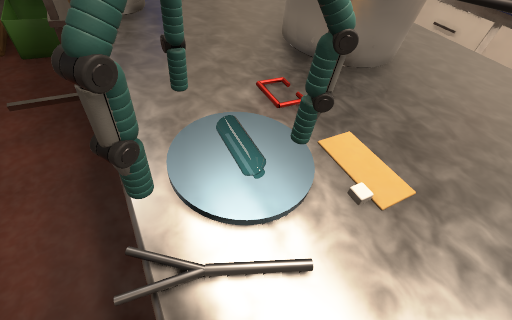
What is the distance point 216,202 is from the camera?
0.40m

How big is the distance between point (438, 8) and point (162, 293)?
257.3 cm

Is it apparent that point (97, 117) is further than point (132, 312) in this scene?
No

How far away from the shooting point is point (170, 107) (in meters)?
0.57

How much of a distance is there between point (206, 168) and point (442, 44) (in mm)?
1107

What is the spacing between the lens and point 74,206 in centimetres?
132.5

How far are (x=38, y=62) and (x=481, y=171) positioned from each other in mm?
2868

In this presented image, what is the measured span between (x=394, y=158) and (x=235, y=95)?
1.223ft

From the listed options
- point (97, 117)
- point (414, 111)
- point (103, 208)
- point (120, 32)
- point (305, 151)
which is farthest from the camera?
point (103, 208)

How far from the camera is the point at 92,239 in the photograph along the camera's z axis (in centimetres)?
122.2

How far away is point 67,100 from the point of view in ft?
4.68

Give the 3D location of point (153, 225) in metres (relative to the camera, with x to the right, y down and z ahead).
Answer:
(-0.146, 0.093, 0.380)

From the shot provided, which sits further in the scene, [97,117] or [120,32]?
[120,32]

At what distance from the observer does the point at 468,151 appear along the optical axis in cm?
58.5

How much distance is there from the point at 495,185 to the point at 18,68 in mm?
2888

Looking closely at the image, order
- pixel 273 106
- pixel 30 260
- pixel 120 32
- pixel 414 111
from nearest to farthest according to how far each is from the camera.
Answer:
pixel 273 106
pixel 414 111
pixel 120 32
pixel 30 260

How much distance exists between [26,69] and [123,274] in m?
1.95

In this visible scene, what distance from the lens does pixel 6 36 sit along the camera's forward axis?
2347 millimetres

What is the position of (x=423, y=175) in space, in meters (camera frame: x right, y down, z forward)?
(0.324, 0.030, 0.516)

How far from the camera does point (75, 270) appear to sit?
1123 millimetres

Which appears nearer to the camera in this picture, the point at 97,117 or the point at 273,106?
the point at 97,117

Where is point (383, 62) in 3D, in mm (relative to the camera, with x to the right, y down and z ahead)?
(395, -302, 826)

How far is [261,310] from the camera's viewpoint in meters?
0.32
